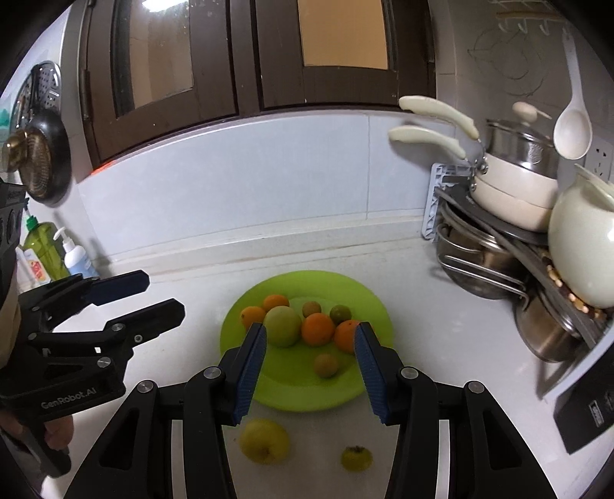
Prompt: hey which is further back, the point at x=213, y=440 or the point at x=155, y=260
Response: The point at x=155, y=260.

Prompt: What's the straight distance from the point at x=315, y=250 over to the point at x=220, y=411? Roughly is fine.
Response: 398 mm.

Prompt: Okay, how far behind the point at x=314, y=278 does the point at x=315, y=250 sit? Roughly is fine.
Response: 87 mm.

